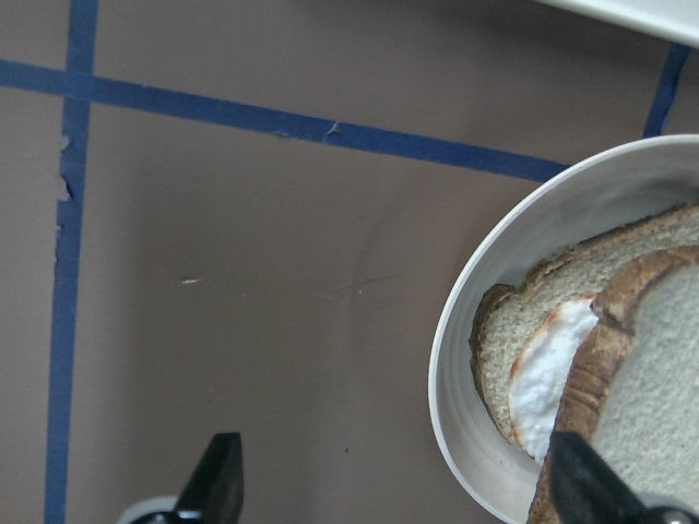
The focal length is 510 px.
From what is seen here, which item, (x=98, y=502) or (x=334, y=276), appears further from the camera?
(x=98, y=502)

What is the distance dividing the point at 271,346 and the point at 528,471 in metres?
0.141

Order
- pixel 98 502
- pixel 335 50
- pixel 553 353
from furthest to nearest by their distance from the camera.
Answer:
pixel 98 502 → pixel 553 353 → pixel 335 50

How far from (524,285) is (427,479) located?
0.116 metres

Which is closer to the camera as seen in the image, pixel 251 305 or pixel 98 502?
pixel 251 305

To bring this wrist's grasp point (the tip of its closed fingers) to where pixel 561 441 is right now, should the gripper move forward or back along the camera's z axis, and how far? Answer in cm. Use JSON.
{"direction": "back", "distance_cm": 2.2}

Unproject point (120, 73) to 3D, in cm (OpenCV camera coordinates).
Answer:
(-8.8, -7.1, 18.9)

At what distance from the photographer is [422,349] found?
23.6 cm

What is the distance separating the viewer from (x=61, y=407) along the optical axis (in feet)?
0.748

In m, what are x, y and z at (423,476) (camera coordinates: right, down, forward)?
(0.035, 0.110, 0.258)

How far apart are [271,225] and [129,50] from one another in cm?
8.4

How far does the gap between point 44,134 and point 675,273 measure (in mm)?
243

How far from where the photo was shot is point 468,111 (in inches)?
8.09

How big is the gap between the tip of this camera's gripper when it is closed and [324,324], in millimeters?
78

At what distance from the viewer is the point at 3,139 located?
7.58 inches

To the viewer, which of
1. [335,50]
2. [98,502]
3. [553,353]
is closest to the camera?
[335,50]

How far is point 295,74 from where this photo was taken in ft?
0.641

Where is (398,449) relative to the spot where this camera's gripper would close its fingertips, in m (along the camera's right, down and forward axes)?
(0.010, 0.035, 0.091)

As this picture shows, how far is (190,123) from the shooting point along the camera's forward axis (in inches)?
7.76

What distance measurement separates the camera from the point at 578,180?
19.3 cm

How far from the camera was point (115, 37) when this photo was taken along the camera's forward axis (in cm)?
18.6

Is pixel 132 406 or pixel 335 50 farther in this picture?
pixel 132 406

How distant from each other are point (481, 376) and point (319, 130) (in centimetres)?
12.6

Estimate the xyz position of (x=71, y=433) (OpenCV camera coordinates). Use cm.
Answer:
(-13.0, 8.0, 23.2)

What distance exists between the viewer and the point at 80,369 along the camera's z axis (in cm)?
22.3

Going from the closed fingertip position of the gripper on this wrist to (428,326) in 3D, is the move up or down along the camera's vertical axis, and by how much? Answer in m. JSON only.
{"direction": "up", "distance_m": 0.028}

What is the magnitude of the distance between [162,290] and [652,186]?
211mm
